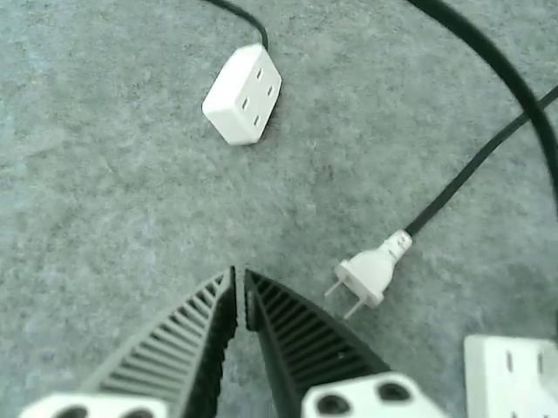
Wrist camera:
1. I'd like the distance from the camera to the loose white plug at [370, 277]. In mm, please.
Approximately 165mm.
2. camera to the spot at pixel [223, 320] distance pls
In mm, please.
That's 104mm.
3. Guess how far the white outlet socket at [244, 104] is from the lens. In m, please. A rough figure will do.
Roughly 0.19m from the viewpoint.
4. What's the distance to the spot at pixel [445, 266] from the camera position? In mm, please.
It's roughly 182mm from the lens.
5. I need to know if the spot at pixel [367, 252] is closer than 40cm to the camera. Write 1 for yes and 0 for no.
1
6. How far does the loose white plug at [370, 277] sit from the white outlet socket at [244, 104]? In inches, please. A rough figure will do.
Around 4in, point to point.
